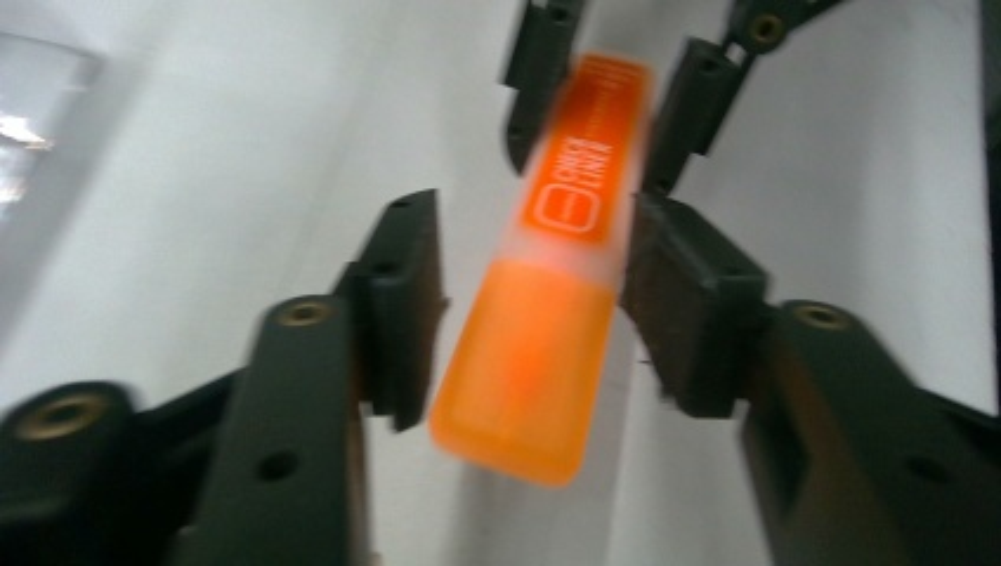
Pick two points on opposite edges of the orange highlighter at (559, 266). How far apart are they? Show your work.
Physical size ≈ 2.5 cm
Edge pixels: (498, 251), (620, 281)
Size in the image = √((620 − 498)² + (281 − 251)²) = 126 px
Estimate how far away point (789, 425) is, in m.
0.070
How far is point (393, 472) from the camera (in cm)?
13.8
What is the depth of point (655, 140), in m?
0.121
